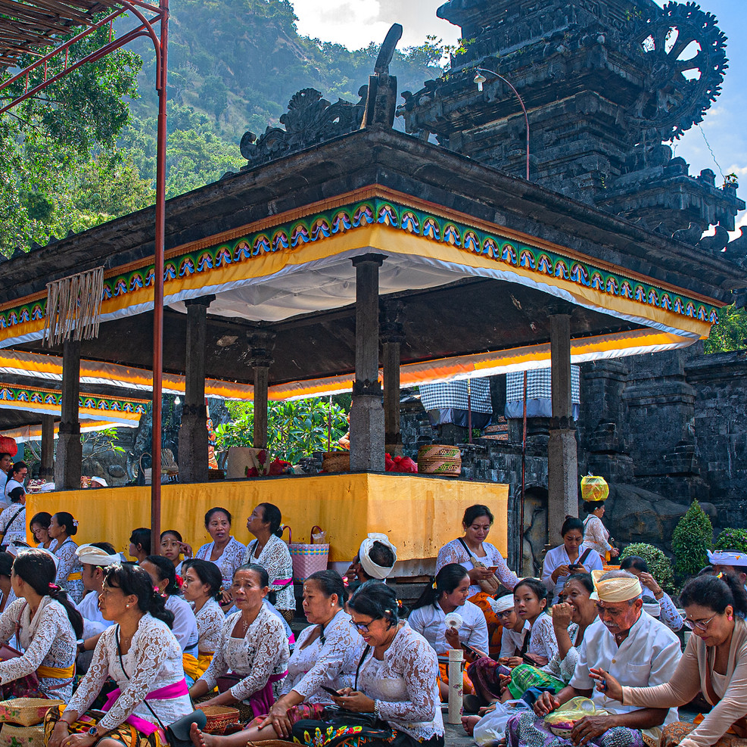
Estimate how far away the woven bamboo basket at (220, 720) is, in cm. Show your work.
Opposite edges: (201, 710), (238, 710)
Real span: about 22.1 cm
Span in pixels = 238 - 201 = 37 px
Focal length: about 930 px
Depth = focal length * real span / span in pixels = 930 * 22.1 / 37 = 555.5 cm
